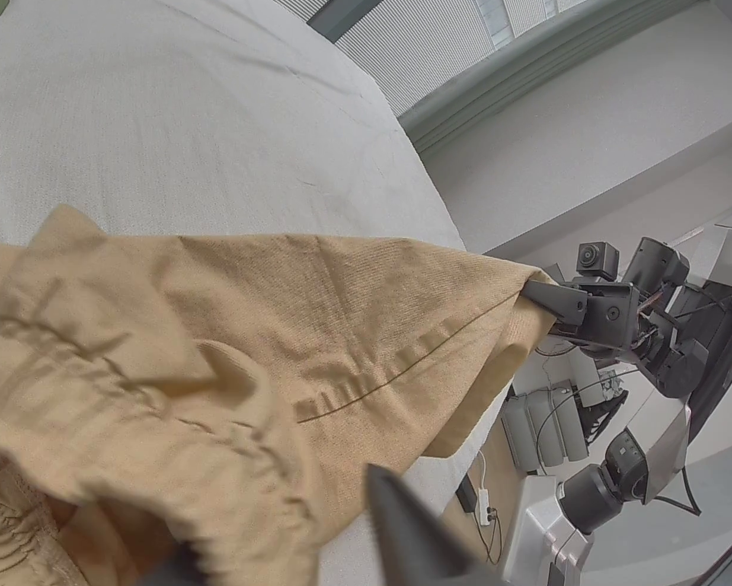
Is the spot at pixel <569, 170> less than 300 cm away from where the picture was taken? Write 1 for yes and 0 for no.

1

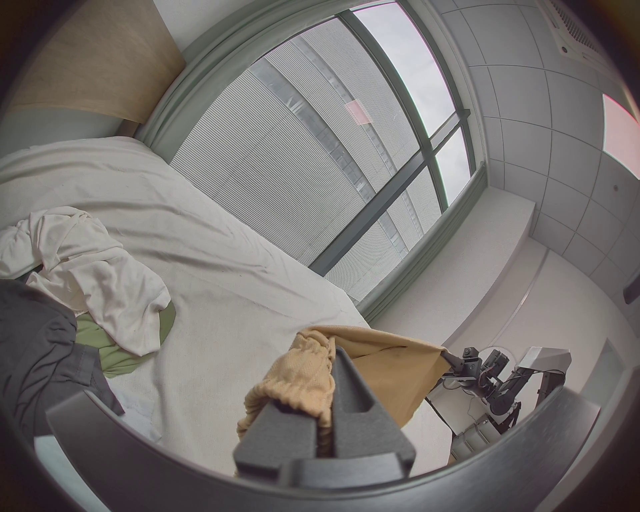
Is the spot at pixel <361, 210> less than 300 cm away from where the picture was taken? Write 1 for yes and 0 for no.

1

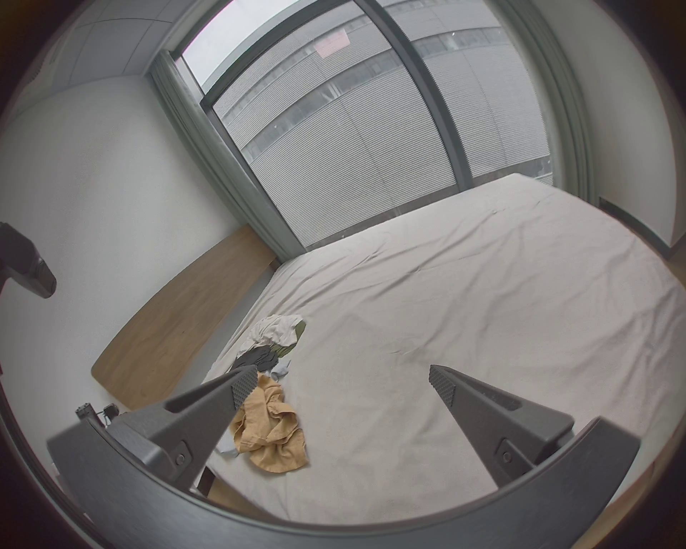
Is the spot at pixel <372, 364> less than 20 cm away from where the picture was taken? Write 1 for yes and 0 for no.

0

